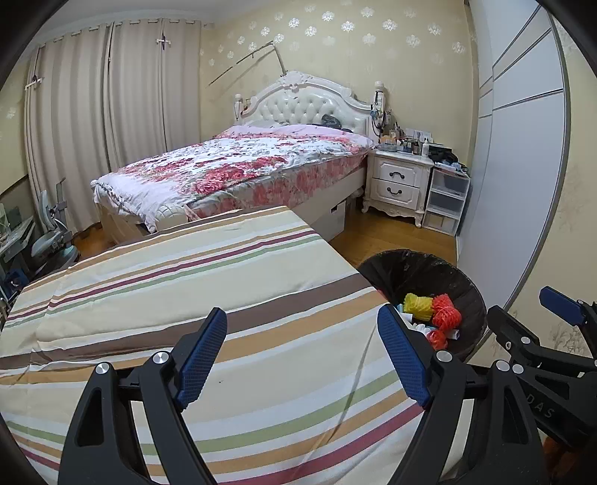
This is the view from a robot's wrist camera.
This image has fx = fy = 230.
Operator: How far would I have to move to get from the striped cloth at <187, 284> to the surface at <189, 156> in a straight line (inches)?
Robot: 49.0 inches.
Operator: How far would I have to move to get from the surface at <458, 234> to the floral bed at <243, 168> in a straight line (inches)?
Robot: 67.1 inches.
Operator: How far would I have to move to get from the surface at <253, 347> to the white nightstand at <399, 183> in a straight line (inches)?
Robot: 69.8 inches.
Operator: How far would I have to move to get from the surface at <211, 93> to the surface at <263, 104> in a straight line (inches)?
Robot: 43.4 inches.
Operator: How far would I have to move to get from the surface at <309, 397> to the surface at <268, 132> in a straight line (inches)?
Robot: 88.9 inches.
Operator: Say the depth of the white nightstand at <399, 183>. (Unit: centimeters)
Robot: 164.9 centimeters.
